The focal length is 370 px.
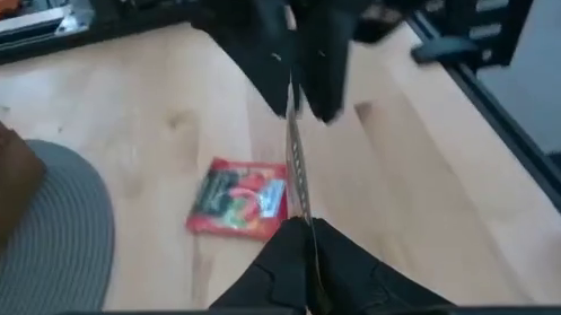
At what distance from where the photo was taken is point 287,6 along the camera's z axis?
16.5 centimetres

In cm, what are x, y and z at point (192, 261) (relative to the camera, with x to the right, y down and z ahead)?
(-5.9, 7.0, 24.1)

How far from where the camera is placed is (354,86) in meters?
0.35

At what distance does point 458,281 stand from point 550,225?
69mm

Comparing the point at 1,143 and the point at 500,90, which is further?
the point at 500,90

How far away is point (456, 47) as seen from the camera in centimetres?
34.7

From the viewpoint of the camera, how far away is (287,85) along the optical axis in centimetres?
15.8

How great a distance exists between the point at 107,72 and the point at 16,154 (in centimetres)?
17.8

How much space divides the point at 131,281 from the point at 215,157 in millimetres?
115

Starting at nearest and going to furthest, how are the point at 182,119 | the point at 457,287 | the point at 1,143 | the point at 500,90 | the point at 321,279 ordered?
the point at 321,279 → the point at 457,287 → the point at 1,143 → the point at 182,119 → the point at 500,90

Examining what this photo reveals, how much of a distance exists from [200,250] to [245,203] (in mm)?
46

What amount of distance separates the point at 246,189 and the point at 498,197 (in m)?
0.17

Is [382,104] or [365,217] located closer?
[365,217]

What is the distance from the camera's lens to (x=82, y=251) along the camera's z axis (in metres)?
0.26

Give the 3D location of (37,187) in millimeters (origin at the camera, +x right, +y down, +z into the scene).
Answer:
(-217, 27, 315)

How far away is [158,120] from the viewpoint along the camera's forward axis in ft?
1.18

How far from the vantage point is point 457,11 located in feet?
1.74

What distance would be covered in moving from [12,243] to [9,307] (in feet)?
0.19

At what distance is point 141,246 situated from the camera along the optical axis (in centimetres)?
25.6

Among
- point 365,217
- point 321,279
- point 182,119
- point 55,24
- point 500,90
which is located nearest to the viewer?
point 321,279

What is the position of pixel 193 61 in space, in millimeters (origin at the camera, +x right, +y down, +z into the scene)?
(-103, -113, 429)

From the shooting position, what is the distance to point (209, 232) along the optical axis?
0.840 feet

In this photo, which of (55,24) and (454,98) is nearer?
(454,98)
